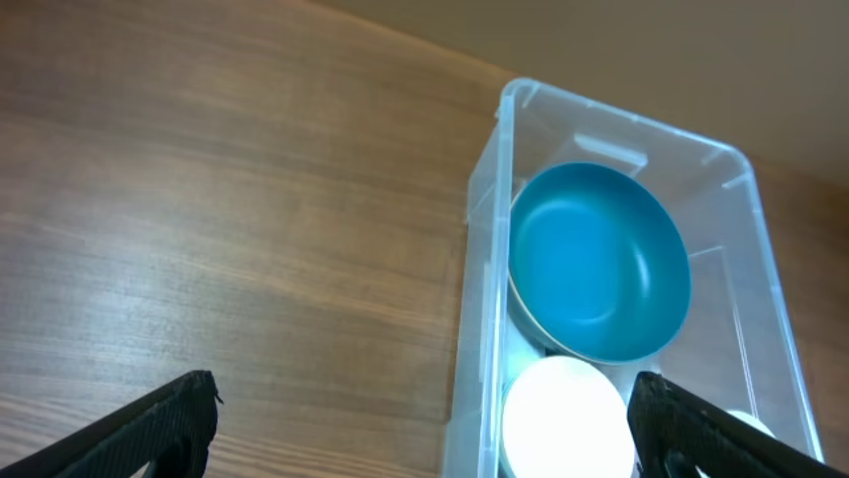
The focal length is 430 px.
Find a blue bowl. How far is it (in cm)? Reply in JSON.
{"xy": [600, 267], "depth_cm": 46.8}
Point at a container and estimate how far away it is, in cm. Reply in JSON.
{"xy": [730, 359], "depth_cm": 40.0}
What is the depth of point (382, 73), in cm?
52.8
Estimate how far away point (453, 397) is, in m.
0.40
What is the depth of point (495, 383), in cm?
27.9
